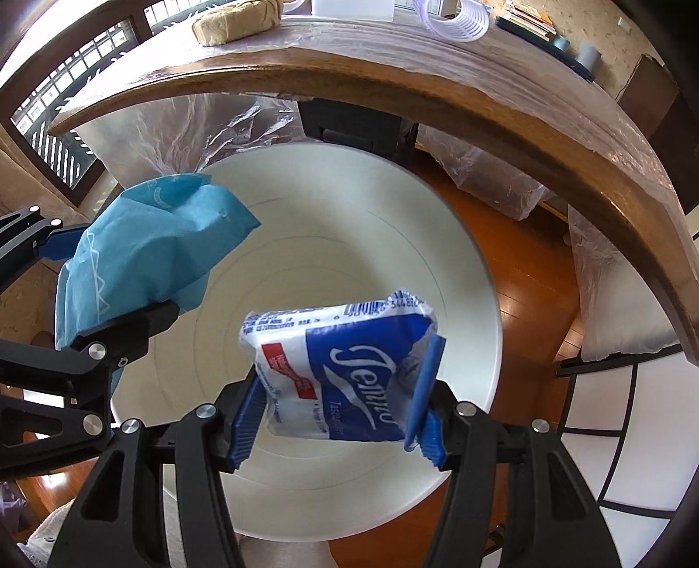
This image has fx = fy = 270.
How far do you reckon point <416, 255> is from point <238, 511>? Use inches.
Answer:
8.9 in
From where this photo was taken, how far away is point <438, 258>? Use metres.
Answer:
0.182 m
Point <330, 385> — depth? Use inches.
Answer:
3.1 in
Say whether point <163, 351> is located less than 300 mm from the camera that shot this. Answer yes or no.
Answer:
yes
